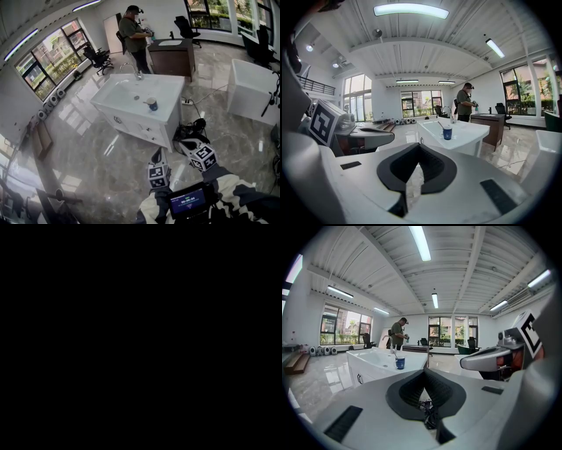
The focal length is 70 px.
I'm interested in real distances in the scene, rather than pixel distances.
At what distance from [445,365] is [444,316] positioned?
9.866 feet

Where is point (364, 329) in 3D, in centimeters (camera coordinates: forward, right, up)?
(349.4, -385.0, 56.0)

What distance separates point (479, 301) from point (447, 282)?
76.10 inches

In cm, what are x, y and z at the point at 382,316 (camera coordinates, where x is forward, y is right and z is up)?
(470.0, -322.2, 166.9)

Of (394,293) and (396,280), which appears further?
(394,293)

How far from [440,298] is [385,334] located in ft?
13.21

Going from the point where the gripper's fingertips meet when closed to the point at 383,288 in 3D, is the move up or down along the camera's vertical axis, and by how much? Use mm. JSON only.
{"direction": "up", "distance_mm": 1848}

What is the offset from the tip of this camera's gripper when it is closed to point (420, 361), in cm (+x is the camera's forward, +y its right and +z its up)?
(52.3, -2.9, -18.0)

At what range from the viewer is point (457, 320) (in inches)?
154.25

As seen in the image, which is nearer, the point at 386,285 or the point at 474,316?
the point at 386,285

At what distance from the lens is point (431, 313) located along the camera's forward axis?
13.727 feet

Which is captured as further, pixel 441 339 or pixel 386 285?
pixel 441 339

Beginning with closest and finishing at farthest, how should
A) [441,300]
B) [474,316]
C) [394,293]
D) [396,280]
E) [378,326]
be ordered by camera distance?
[396,280] < [394,293] < [441,300] < [474,316] < [378,326]

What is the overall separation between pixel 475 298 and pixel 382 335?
226.14 inches

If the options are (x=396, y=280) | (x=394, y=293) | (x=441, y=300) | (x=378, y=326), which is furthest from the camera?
(x=378, y=326)

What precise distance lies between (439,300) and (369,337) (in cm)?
362.7

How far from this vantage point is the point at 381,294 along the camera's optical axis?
217.2 cm

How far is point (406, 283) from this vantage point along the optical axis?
1643mm

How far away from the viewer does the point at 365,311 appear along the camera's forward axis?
10.821 feet

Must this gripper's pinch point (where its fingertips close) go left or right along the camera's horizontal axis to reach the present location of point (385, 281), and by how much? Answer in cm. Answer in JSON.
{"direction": "left", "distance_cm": 118.4}

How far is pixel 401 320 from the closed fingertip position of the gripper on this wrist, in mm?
1967

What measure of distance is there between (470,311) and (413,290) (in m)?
3.37

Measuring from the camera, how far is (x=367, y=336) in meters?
2.46

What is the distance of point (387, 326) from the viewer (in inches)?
189.24

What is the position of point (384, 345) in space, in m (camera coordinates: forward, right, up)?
(3.842, -2.412, -0.546)

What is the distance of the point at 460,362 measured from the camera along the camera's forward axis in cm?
12.0

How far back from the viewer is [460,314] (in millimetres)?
3693
